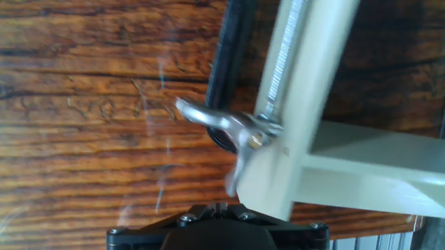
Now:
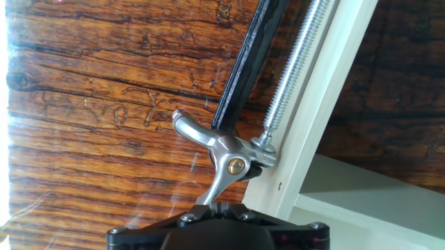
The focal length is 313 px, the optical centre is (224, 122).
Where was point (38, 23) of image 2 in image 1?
[3, 26]
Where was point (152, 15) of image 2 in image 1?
[127, 3]
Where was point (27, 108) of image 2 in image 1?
[7, 117]
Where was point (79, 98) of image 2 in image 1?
[62, 98]
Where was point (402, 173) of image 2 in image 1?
[381, 123]
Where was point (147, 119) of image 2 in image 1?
[136, 109]
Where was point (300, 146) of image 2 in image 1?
[303, 113]
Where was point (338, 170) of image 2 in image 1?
[328, 129]
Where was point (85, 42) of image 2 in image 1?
[58, 40]
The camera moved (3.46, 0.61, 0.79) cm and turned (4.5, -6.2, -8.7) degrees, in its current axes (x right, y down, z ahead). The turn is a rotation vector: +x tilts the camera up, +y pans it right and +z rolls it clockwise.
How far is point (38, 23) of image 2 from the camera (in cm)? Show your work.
Match in image 1: (3, 26)
Lens distortion: small
Without the rotation = (3, 26) rotated by (-4.5, 6.2, 8.7) degrees = (68, 30)
Shift in x = 68 − 38 = 30 px
Pixels from centre = 68 − 224 = -156 px
Depth = (focal length × move right − pixels from centre × move ahead) / shift = (313 × 3.46 − (-156) × 0.79) / 30 = (1082.98 − (-123.24)) / 30 = 1206.22 / 30 = 40.2 cm
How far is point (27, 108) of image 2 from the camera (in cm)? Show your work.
Match in image 1: (7, 117)
Lens distortion: small
Without the rotation = (7, 117) rotated by (-4.5, 6.2, 8.7) degrees = (55, 113)
Shift in x = 55 − 27 = 28 px
Pixels from centre = 55 − 224 = -169 px
Depth = (focal length × move right − pixels from centre × move ahead) / shift = (313 × 3.46 − (-169) × 0.79) / 28 = (1082.98 − (-133.51)) / 28 = 1216.49 / 28 = 43.4 cm
